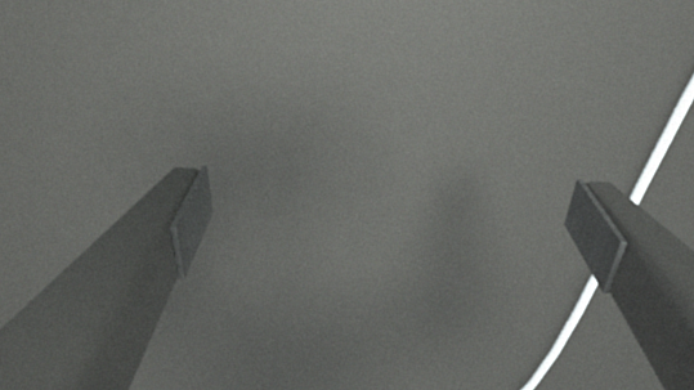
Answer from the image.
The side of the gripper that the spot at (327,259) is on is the left.
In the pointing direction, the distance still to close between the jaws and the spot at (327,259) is 0.103 metres.
